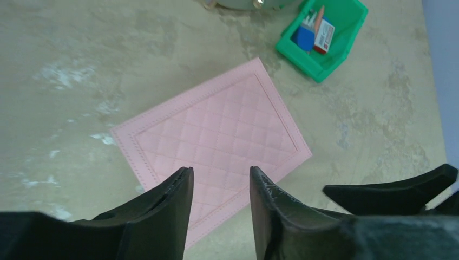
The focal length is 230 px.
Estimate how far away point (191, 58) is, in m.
0.423
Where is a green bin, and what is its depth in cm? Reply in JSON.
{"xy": [346, 12], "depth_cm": 49.1}
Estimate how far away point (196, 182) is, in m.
0.293
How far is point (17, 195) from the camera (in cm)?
31.5
